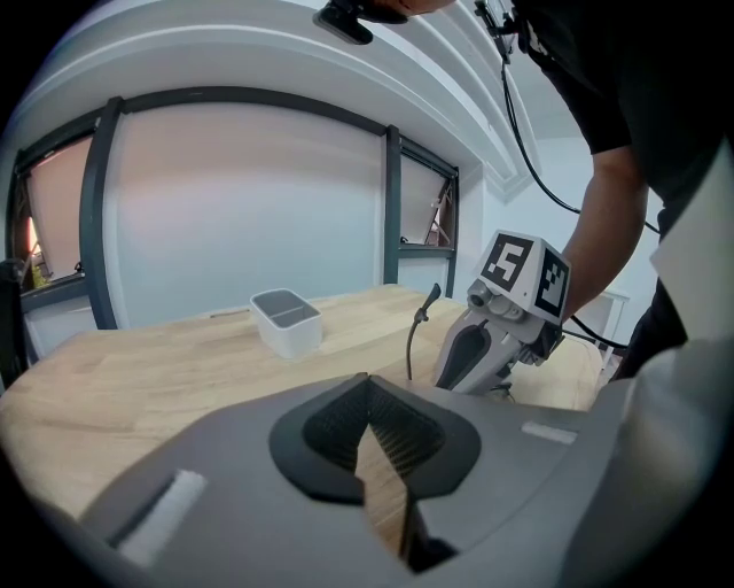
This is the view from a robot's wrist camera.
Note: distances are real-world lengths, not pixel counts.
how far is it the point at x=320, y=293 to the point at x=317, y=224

Estimated: 0.407m.

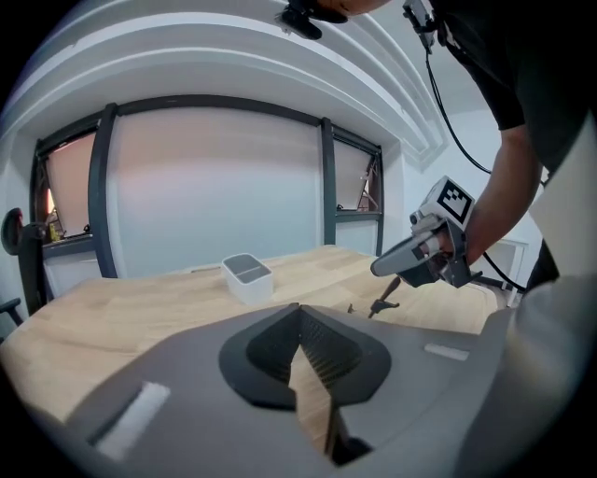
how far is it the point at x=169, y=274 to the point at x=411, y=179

Estimated: 2.564m.

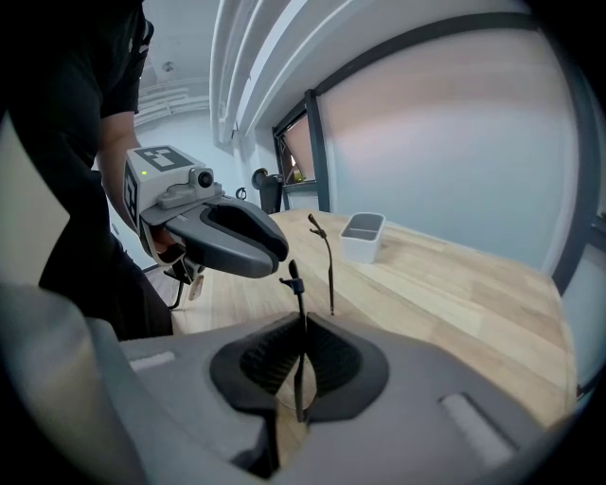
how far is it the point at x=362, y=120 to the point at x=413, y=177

Estimated: 0.535m.

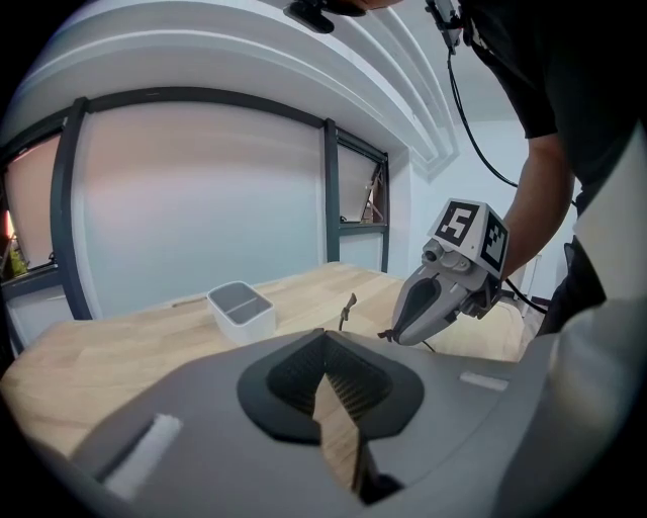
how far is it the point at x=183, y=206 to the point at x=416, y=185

Estimated: 2.226m.

